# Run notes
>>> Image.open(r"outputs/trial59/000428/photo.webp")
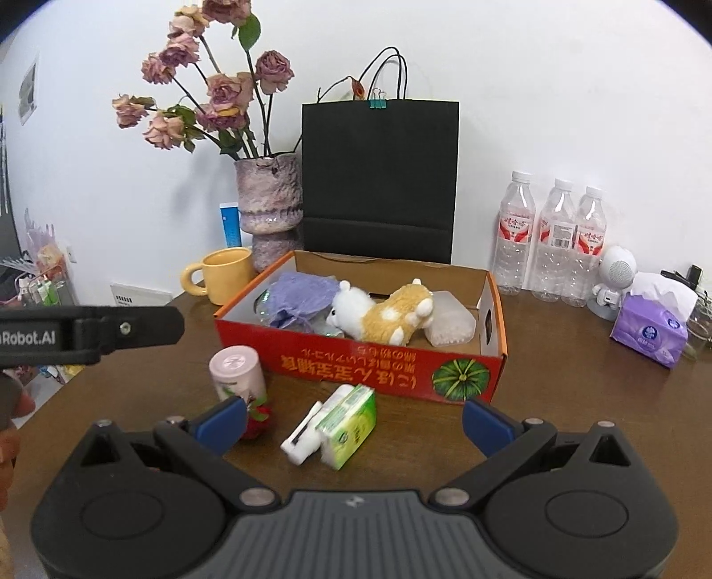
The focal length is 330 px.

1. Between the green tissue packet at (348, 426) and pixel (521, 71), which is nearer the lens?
the green tissue packet at (348, 426)
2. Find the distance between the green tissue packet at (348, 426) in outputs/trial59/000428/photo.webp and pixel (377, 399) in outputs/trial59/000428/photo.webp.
0.092 meters
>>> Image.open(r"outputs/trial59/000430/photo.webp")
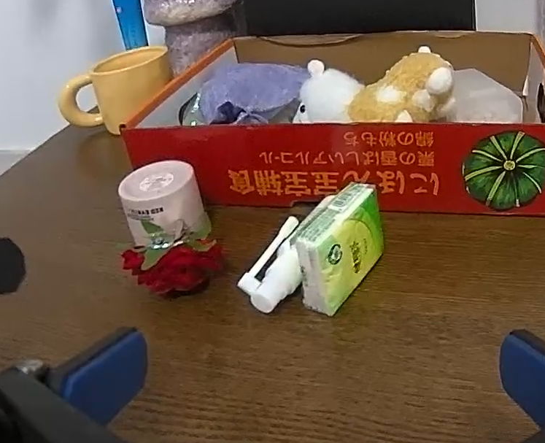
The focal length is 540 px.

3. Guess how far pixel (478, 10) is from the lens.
0.606 meters
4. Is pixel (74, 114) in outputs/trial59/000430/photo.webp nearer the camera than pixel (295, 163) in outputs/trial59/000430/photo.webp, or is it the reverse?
pixel (295, 163) in outputs/trial59/000430/photo.webp
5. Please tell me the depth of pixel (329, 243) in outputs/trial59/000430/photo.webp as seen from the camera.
0.286 meters
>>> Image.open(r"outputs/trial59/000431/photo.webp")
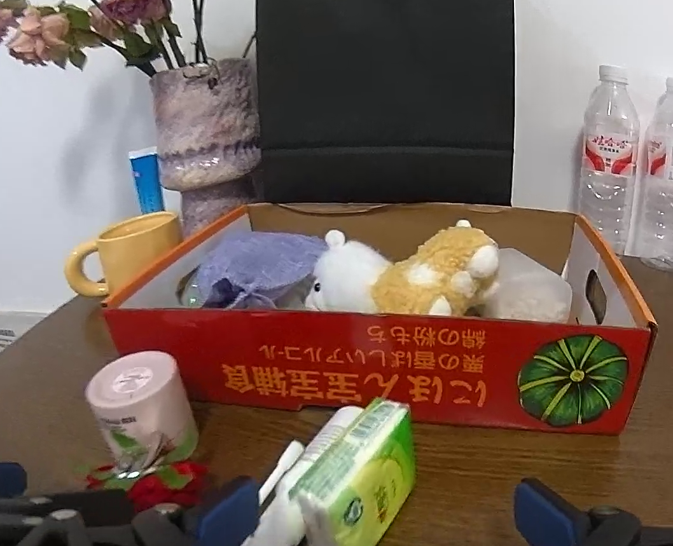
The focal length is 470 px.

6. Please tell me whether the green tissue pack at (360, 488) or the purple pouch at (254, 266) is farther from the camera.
the purple pouch
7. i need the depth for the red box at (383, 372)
0.247 meters
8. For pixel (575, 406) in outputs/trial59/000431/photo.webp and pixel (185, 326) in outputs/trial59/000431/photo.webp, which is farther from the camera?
pixel (185, 326) in outputs/trial59/000431/photo.webp
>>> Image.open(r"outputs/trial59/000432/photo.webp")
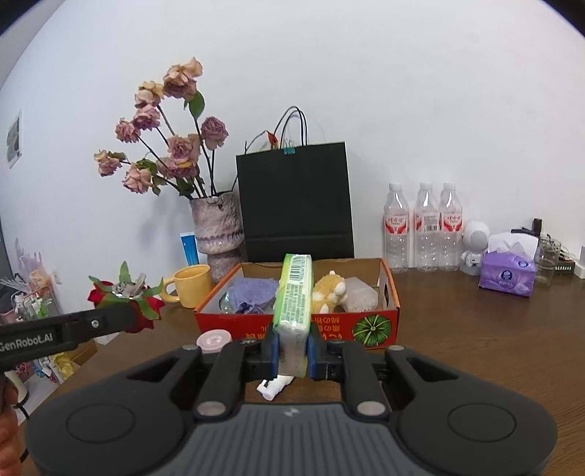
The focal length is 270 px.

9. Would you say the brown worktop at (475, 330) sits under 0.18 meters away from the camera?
no
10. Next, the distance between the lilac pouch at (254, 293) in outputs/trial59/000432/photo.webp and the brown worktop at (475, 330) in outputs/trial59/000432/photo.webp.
0.415 meters
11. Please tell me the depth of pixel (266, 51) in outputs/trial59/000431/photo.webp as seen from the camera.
0.452 meters
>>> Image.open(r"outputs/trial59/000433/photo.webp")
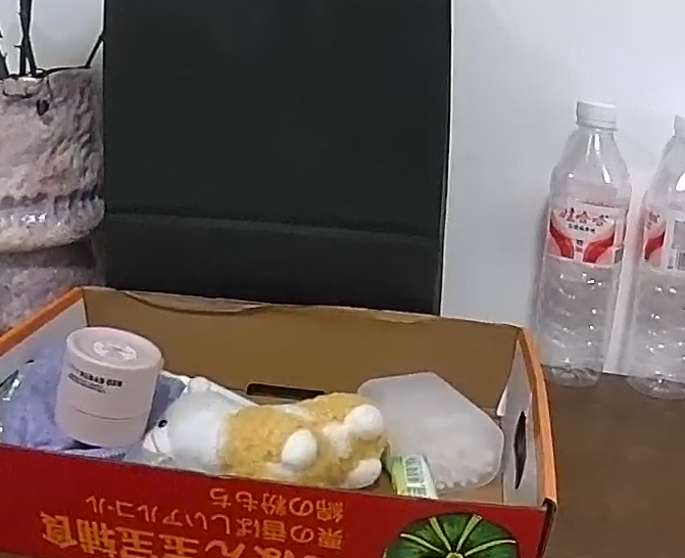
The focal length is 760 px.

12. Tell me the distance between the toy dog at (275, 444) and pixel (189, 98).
0.279 meters
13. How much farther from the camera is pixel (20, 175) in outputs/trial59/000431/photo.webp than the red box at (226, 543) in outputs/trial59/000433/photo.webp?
0.480 meters
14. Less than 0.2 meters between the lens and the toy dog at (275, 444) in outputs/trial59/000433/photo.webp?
no
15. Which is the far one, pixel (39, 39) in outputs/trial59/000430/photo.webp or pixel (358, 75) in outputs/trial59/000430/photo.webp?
pixel (39, 39) in outputs/trial59/000430/photo.webp
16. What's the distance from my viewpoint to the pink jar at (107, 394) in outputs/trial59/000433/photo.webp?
0.395 meters
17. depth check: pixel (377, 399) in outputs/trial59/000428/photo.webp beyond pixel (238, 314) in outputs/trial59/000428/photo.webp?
no
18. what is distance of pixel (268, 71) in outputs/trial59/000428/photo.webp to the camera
0.383 meters
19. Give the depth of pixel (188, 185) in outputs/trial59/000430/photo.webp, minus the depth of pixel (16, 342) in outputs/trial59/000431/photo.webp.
-0.071 meters
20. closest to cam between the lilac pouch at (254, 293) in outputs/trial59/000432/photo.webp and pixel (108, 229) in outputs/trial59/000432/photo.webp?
the lilac pouch at (254, 293) in outputs/trial59/000432/photo.webp
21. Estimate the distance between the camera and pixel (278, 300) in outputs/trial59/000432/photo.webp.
0.136 meters
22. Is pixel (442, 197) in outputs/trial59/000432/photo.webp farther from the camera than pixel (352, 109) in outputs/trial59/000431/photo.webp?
yes
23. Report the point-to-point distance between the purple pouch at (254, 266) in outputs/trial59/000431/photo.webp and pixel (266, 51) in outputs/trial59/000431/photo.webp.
0.251 meters
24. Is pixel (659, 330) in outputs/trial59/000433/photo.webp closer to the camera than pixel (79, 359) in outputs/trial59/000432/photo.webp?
yes
